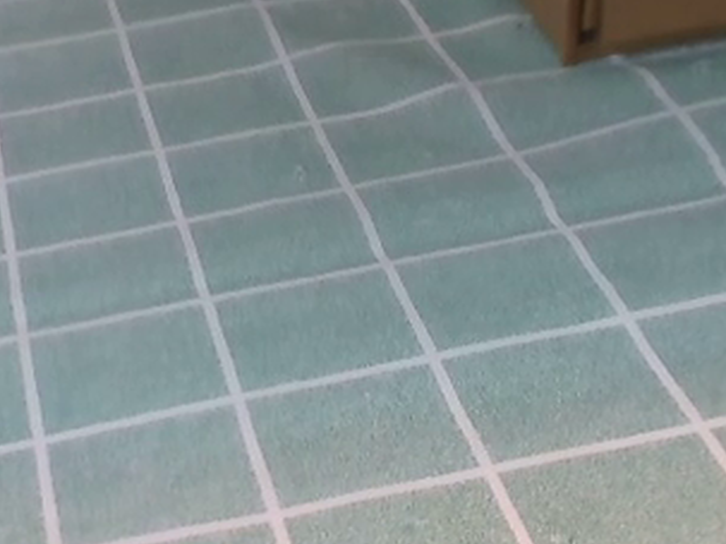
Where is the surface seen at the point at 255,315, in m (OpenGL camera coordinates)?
(-0.026, -0.011, -0.359)

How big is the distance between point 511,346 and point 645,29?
0.481ft

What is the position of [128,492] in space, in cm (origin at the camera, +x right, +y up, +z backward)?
(-5.1, -4.8, -30.9)

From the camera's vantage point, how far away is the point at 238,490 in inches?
12.14

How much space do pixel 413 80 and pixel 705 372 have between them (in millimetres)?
153

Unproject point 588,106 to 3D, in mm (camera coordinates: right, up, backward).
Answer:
(64, 47, -434)

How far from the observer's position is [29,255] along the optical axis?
383mm

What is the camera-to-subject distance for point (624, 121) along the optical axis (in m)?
0.427

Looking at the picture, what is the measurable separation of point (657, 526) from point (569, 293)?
8.0 centimetres

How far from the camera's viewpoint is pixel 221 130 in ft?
1.419

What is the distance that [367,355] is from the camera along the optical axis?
345 millimetres

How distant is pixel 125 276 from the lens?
0.374 metres

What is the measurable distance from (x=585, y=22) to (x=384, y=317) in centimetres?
14.0

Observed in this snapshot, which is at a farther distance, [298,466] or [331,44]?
[331,44]

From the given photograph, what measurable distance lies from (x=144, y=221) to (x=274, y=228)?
36mm

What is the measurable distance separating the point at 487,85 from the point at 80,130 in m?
0.123

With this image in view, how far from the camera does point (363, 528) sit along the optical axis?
29.9cm

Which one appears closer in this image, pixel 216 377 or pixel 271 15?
pixel 216 377

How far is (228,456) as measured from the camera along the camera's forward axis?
1.042 feet

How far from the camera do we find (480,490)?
1.009 ft

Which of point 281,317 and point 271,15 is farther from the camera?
point 271,15
